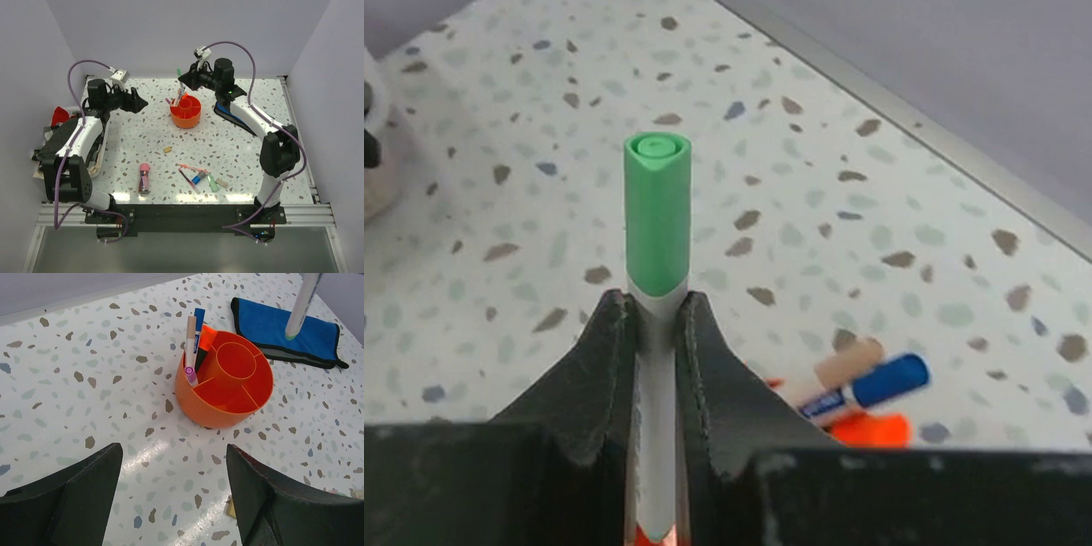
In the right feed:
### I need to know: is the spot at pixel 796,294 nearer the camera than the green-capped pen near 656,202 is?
no

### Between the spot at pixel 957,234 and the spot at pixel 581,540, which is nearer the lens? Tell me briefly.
The spot at pixel 581,540, it seems.

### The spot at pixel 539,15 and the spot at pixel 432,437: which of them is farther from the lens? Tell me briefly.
It's the spot at pixel 539,15.

